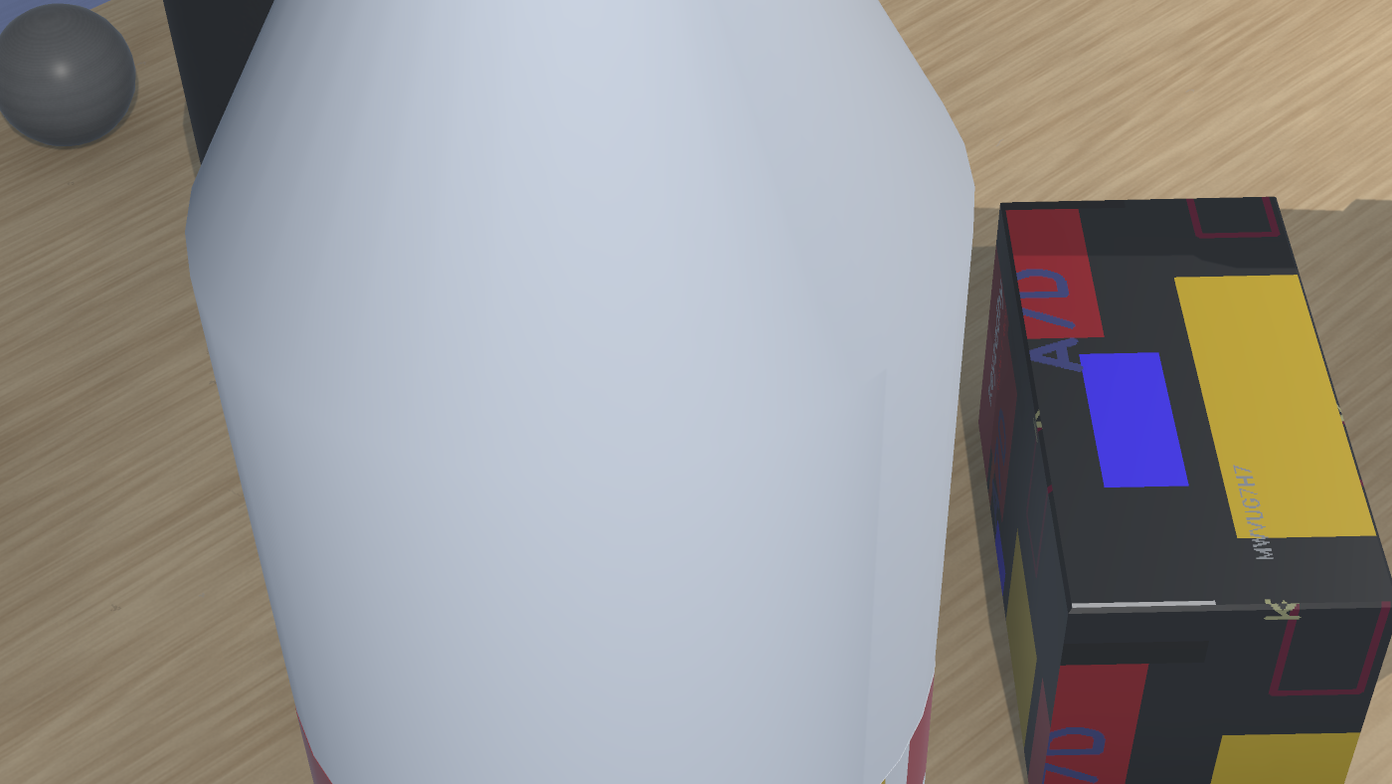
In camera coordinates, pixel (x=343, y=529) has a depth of 9.2 in.
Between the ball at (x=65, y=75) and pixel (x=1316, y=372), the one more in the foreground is pixel (x=1316, y=372).
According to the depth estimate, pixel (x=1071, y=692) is 16.8 in from the camera.
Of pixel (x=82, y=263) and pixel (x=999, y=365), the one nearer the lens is pixel (x=999, y=365).
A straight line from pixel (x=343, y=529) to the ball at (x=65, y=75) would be 15.9 in long.
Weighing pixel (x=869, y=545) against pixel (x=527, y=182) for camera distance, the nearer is pixel (x=527, y=182).
